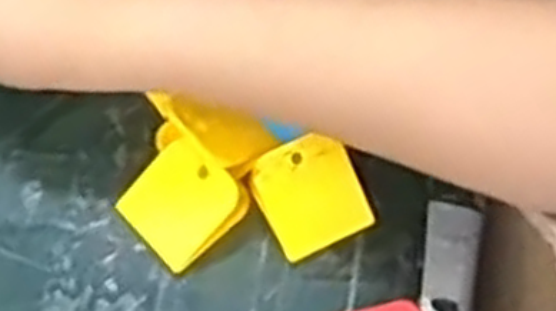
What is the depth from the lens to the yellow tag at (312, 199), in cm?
40.1
